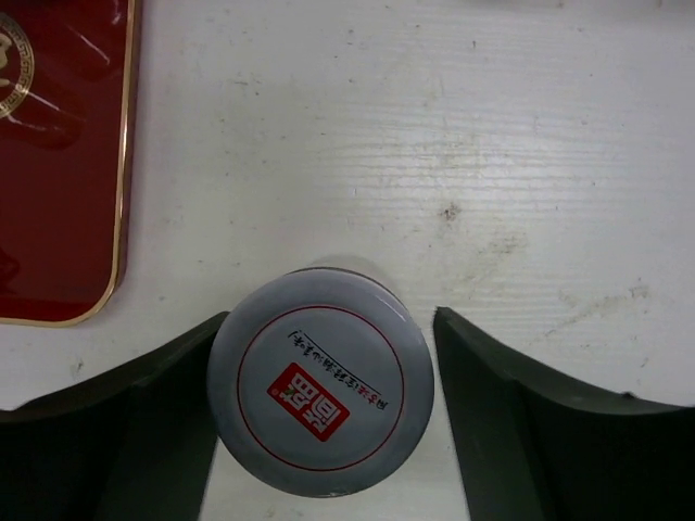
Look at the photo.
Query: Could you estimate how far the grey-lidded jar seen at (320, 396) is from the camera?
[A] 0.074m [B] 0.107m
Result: [B] 0.107m
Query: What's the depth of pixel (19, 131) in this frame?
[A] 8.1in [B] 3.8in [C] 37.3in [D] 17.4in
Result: [A] 8.1in
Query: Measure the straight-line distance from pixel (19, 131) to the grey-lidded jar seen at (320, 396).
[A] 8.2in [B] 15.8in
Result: [A] 8.2in
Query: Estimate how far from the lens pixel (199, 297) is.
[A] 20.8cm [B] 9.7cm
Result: [A] 20.8cm
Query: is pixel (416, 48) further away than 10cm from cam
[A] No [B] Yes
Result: [B] Yes
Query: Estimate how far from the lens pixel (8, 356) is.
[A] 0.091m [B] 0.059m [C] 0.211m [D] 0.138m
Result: [C] 0.211m
